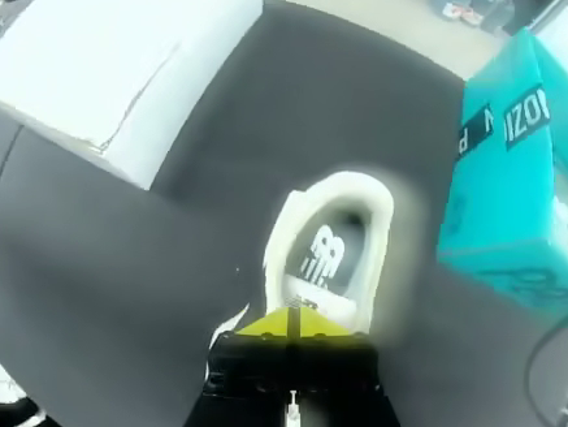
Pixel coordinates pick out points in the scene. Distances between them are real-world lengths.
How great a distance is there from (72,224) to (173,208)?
0.444 ft

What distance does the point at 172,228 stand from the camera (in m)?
0.26

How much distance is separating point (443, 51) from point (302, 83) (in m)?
1.67

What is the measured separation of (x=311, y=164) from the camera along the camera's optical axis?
28.2 centimetres

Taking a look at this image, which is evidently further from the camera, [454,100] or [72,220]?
[454,100]

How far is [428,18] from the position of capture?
136.4 cm

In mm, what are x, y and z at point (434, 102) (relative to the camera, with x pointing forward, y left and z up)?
(315, -207, 153)

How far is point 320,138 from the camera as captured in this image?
28.8 centimetres

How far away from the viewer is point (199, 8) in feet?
0.65

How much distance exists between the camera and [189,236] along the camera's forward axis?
0.26 m

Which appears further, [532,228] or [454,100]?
[454,100]

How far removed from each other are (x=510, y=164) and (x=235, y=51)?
335 millimetres

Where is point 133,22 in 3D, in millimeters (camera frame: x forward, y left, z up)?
(190, 151, 183)

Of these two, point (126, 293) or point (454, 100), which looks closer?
point (126, 293)

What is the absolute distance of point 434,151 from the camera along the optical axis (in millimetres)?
300

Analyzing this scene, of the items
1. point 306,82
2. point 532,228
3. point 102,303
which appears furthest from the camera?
point 306,82

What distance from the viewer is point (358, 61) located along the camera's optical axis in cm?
31.4

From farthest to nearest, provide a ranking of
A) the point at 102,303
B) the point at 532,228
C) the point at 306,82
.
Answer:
the point at 306,82 → the point at 102,303 → the point at 532,228

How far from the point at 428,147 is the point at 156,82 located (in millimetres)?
306

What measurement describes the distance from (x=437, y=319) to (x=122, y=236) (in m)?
0.36

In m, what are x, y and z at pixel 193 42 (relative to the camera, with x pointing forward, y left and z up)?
(0.207, 0.086, 0.156)

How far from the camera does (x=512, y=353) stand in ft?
0.86

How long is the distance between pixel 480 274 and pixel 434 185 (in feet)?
0.40
